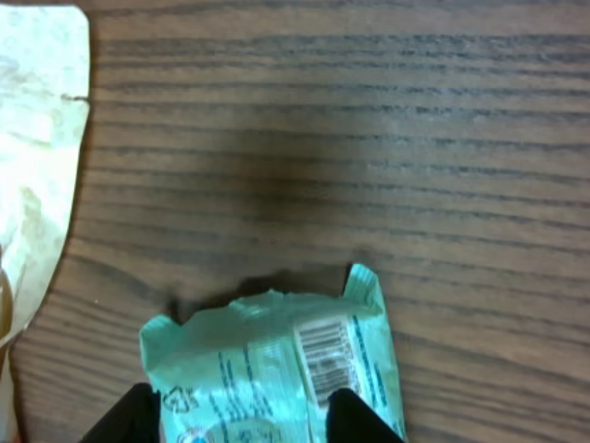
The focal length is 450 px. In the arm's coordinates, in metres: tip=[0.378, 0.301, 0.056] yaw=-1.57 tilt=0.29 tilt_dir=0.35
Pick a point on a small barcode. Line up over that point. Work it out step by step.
Small barcode: pixel (323, 341)
Spot straight below the gripper: (264, 361)
Error right in the picture ≈ 0.016 m
Error up in the picture ≈ 0.005 m
Picture right, in the arm's axes = (cos(yaw), sin(yaw)) = (cos(-1.57), sin(-1.57)) = (0.001, -1.000)
Picture up, in the arm's axes = (-sin(yaw), cos(yaw)) = (1.000, 0.001)
Move = error right × picture right + error up × picture up = 0.016 × (0.001, -1.000) + 0.005 × (1.000, 0.001) = (0.005, -0.016) m
New position = tip + move = (0.378, 0.301) + (0.005, -0.016) = (0.383, 0.285) m
Length of the move = √(0.005² + (-0.016)²) = 0.017 m
Lined up before moving (within 0.02 m)? 0.017 < 0.02, so yes
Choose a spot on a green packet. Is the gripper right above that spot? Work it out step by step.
Green packet: pixel (248, 366)
Spot straight below the gripper: (264, 361)
Error right in the picture ≈ -0.004 m
Error up in the picture ≈ -0.002 m
Picture right, in the arm's axes = (cos(yaw), sin(yaw)) = (cos(-1.57), sin(-1.57)) = (0.001, -1.000)
Picture up, in the arm's axes = (-sin(yaw), cos(yaw)) = (1.000, 0.001)
Move = error right × picture right + error up × picture up = -0.004 × (0.001, -1.000) + (-0.002) × (1.000, 0.001) = (-0.002, 0.004) m
New position = tip + move = (0.378, 0.301) + (-0.002, 0.004) = (0.376, 0.305) m
Length of the move = √((-0.002)² + 0.004²) = 0.004 m
Lined up (within 0.02 m)? 0.004 < 0.02, so yes
